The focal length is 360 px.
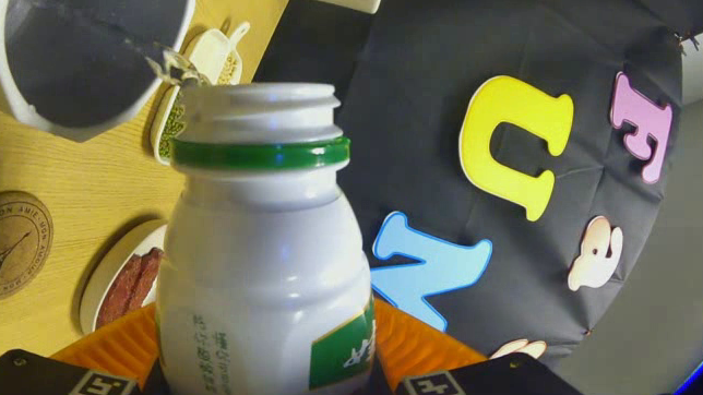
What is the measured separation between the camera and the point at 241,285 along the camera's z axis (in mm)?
70

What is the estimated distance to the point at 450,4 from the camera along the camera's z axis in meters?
0.67

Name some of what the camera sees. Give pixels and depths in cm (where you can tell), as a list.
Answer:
- large white cup (47, 9)
- white plastic bottle (265, 271): 7.1 cm

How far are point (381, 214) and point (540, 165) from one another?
0.41 meters

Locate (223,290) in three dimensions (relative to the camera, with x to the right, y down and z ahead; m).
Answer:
(-0.026, 0.023, 0.070)

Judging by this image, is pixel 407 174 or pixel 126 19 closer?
pixel 126 19

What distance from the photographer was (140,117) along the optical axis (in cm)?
27.6

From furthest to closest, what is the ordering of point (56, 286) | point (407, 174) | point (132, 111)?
point (407, 174) → point (56, 286) → point (132, 111)

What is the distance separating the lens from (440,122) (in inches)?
27.77

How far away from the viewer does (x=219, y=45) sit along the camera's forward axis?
35.4cm

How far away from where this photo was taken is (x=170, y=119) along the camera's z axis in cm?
31.2

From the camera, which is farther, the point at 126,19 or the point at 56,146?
the point at 56,146

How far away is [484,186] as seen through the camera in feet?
2.43

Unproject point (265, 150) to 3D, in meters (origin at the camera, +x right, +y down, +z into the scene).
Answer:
(-0.017, -0.011, 0.069)

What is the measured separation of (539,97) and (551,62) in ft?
0.39

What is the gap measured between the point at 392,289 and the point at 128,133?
62.7 cm

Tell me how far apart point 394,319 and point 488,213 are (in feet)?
2.26

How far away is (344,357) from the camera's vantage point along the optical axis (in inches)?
3.24
